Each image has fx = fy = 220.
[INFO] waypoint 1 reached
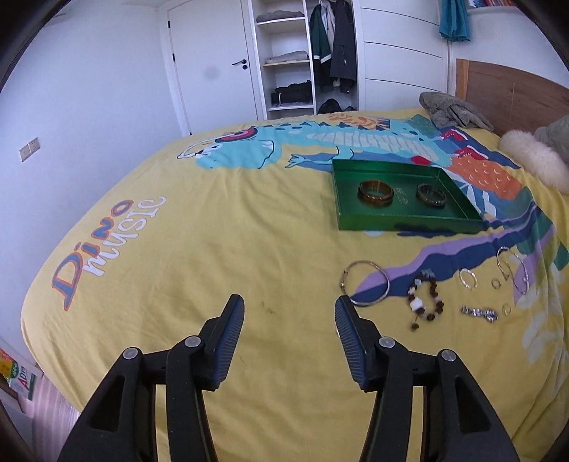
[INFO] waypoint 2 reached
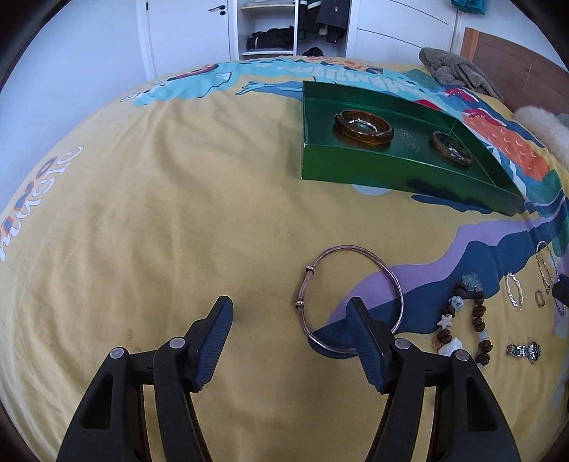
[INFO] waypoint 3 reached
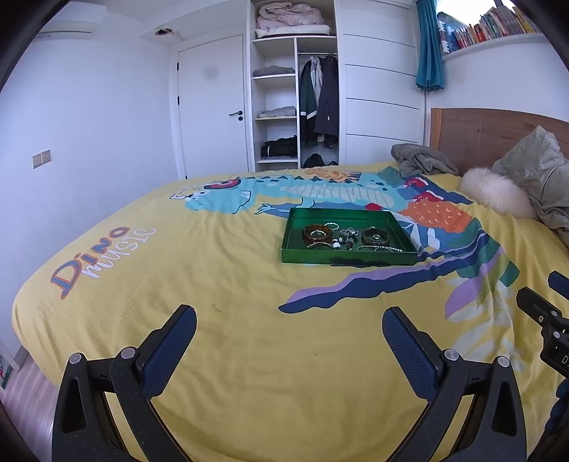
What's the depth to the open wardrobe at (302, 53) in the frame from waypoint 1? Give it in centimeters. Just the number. 122.6
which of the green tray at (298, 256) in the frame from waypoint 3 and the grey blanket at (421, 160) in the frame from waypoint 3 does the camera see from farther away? grey blanket
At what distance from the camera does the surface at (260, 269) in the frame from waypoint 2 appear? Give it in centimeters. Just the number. 13.6
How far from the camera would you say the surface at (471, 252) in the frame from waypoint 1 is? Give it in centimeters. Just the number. 28.9
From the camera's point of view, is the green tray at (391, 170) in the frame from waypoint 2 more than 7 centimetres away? Yes.
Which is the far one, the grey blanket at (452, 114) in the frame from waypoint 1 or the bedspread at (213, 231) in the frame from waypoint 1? grey blanket
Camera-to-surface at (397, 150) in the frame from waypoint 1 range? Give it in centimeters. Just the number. 56.2
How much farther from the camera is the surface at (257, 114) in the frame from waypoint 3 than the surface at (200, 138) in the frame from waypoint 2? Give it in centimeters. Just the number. 144.9
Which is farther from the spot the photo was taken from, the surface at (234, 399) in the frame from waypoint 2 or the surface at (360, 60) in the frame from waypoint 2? surface at (360, 60) in the frame from waypoint 2
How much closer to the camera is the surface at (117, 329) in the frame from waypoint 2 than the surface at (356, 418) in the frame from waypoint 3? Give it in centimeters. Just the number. 8.6
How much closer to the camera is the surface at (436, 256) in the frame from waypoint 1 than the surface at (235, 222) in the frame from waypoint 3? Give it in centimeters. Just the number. 33.3
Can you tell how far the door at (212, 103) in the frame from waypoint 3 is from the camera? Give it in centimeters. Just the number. 196.1
